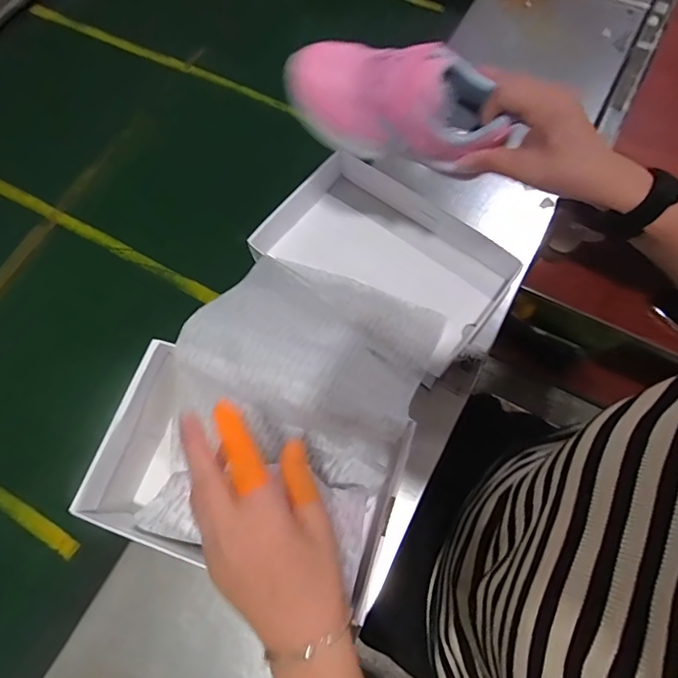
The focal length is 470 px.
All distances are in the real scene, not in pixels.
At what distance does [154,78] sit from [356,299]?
1.872ft

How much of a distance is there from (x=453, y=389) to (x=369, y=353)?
0.437 feet

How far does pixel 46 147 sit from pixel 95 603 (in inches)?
26.17

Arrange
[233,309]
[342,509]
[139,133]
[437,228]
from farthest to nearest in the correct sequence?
1. [139,133]
2. [437,228]
3. [233,309]
4. [342,509]

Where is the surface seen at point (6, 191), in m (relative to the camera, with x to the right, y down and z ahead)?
(-0.545, -0.242, 0.762)

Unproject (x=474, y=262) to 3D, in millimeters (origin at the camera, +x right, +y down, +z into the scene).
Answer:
(183, -104, 628)

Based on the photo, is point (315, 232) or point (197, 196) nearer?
point (315, 232)

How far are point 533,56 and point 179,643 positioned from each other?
1042 millimetres

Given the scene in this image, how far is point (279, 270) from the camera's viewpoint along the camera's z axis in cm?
58.4

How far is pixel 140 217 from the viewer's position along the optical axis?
2.557 ft

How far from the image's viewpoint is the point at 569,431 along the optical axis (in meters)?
0.557

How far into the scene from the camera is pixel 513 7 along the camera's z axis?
795 mm

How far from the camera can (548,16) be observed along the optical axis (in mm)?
788

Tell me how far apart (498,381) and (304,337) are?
3.280 ft

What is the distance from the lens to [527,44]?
0.815 metres

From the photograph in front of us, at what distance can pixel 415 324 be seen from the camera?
0.592 metres

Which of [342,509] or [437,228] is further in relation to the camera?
[437,228]

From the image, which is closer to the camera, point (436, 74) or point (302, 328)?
point (436, 74)

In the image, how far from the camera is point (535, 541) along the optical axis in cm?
33.0

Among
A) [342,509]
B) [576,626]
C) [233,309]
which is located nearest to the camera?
[576,626]

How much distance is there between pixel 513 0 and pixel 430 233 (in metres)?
0.486

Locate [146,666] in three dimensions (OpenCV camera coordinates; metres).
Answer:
(-0.213, 0.363, 0.516)

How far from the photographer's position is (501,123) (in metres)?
0.389
